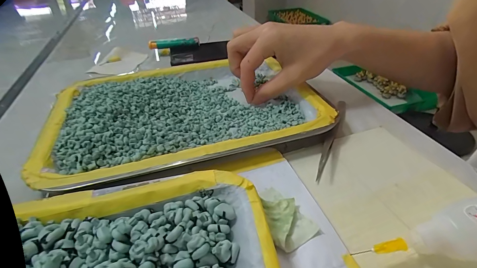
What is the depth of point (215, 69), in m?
0.267
